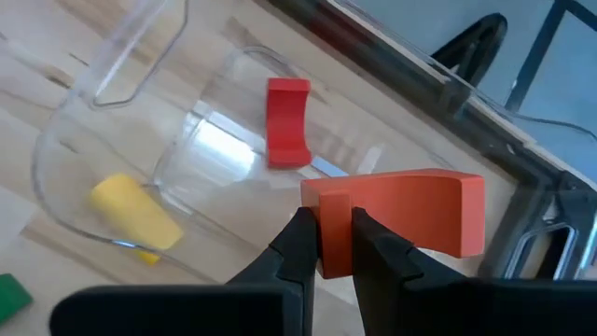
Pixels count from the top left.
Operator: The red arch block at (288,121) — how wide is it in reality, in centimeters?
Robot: About 2.9cm.
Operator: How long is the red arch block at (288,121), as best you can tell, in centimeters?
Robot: About 6.6cm.
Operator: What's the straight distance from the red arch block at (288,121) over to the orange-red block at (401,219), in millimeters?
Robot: About 135mm.
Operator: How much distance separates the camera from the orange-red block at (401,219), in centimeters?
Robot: About 11.9cm.
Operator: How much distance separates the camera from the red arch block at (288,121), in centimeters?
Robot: About 23.0cm.
